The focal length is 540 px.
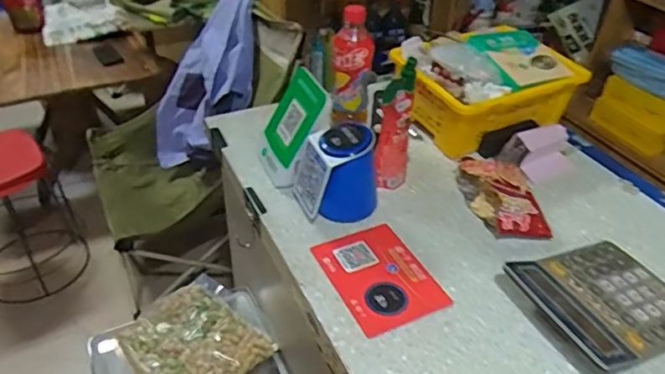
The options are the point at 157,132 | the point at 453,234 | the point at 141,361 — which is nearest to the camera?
the point at 453,234

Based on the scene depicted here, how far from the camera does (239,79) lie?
1.667 m

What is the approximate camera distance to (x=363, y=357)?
59.5 cm

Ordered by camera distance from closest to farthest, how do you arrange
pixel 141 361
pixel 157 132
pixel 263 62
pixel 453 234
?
1. pixel 453 234
2. pixel 141 361
3. pixel 263 62
4. pixel 157 132

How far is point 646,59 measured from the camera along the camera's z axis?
157.4 centimetres

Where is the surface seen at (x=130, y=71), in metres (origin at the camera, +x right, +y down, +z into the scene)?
(-0.778, -0.443, 2.084)

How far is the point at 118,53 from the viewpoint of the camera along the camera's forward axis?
7.117 ft

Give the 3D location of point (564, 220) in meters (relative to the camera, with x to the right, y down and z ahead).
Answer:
(0.337, 0.049, 0.789)

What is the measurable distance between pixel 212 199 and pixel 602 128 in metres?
1.204

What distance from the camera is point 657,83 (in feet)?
5.010

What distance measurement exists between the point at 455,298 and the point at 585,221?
26.9cm

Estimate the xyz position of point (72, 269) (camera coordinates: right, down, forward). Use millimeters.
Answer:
(-973, 309, 2029)

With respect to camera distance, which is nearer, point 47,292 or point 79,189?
point 47,292

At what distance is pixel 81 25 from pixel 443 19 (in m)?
1.417

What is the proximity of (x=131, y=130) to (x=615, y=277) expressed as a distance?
1.736m

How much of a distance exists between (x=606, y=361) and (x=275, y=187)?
1.643 feet

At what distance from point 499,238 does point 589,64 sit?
1.197 m

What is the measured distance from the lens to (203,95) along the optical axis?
188.2 cm

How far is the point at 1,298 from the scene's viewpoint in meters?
1.969

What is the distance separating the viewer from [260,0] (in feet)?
5.106

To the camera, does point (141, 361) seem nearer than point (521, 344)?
No

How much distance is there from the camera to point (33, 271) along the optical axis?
78.01 inches

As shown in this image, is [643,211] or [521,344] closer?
[521,344]
